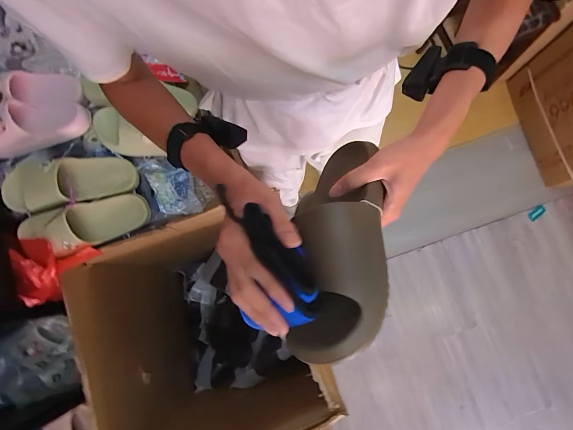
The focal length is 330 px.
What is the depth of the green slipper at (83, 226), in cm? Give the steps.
Edges: (18, 237), (150, 211)
Actual span parallel to the image plane ~ 27.8 cm
Apparent span = sqrt((150 - 18)**2 + (237 - 211)**2) = 135 px
Distance from the camera = focal length * actual span / apparent span = 330 * 27.8 / 135 = 68.0 cm
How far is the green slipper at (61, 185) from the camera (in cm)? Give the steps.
Edges: (0, 193), (133, 164)
Actual span parallel to the image plane ~ 27.9 cm
Apparent span = sqrt((133 - 0)**2 + (193 - 164)**2) = 136 px
Distance from the camera = focal length * actual span / apparent span = 330 * 27.9 / 136 = 67.7 cm
